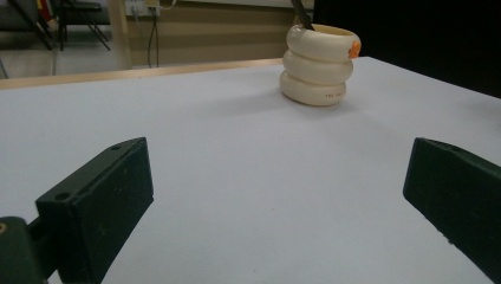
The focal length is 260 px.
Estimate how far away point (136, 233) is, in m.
0.172
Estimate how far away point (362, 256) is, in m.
0.176
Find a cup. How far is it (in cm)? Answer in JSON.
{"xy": [324, 49], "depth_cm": 33.1}
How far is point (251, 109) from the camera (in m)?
0.351
